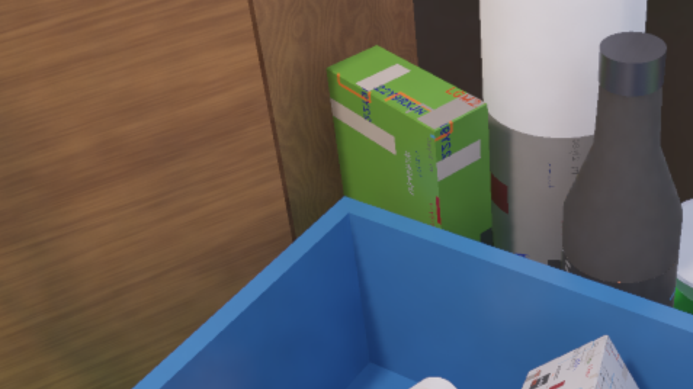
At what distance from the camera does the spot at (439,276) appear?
It's 541 millimetres away.
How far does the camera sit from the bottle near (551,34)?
About 496 millimetres from the camera.
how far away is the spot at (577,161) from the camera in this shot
Looks like 539 millimetres.
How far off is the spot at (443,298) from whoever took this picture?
Roughly 548 millimetres.
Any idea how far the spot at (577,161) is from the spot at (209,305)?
Close to 224 millimetres.
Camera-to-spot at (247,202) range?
Roughly 562 millimetres from the viewpoint.
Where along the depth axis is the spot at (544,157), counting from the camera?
Estimated at 541 millimetres.
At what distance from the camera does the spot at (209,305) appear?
Close to 587 millimetres.
